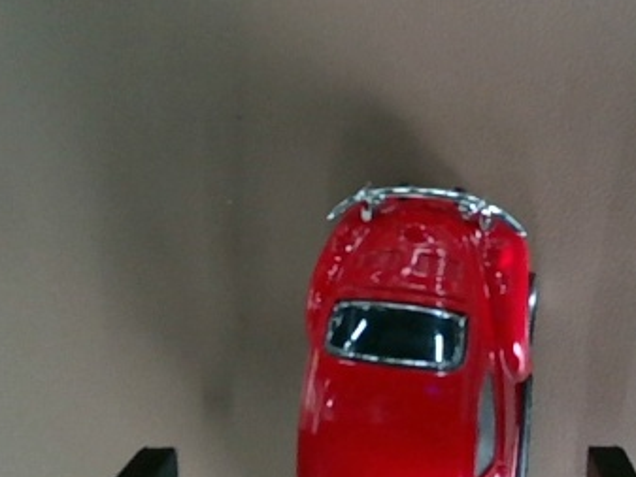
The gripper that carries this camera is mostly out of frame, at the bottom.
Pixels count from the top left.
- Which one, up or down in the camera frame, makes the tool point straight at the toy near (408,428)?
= up
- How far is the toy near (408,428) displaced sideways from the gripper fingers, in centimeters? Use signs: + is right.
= +0.7
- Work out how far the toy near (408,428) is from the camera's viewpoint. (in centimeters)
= 12.6
